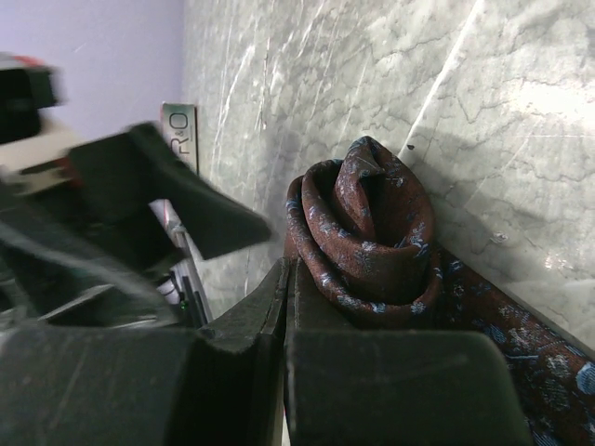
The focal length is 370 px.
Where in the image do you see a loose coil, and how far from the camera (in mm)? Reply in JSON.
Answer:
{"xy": [367, 228], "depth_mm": 104}

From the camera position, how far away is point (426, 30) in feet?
0.391

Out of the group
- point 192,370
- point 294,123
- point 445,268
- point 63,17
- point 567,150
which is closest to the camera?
point 192,370

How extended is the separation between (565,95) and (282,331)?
0.083m

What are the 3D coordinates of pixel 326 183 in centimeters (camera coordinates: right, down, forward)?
(0.8, -1.4, 13.2)

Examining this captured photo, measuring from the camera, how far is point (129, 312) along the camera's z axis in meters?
0.161

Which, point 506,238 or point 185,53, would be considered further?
point 185,53

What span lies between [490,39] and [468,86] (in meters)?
0.013

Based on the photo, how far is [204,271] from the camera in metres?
0.516

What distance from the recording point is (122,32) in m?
0.655

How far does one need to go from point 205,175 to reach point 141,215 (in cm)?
25.2

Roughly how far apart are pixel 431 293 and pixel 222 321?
55 mm

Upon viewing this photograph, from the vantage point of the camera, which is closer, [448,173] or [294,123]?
[448,173]

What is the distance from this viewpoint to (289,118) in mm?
224

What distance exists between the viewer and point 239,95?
1.072 feet

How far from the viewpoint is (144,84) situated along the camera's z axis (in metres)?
0.694

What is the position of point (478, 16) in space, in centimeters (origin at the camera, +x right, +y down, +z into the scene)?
(4.9, -5.7, 10.1)

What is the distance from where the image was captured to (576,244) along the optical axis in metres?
0.080
